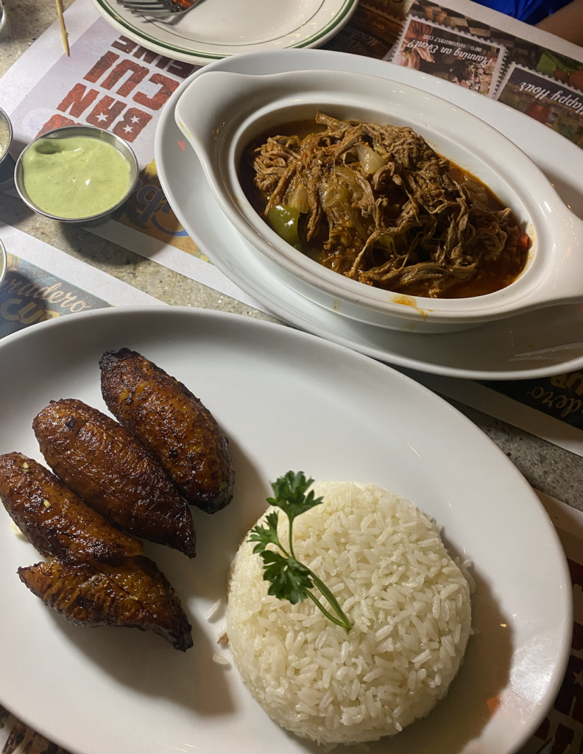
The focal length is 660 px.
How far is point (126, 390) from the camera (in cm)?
31.0
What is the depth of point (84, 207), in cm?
37.3
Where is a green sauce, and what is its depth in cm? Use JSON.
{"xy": [74, 176], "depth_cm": 38.1}
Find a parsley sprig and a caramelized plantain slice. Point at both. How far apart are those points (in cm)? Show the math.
Parsley sprig: pixel (286, 563), depth: about 24.3 cm
Caramelized plantain slice: pixel (112, 596), depth: about 27.0 cm
Offset in the image plane: about 7.5 cm
Depth offset = 27.0 - 24.3 = 2.7 cm
Distance = sqrt(offset in the image plane^2 + depth offset^2) = sqrt(7.5^2 + 2.7^2) = 8.0 cm
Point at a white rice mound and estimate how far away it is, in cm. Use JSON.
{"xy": [380, 608], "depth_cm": 27.9}
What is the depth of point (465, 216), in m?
0.339
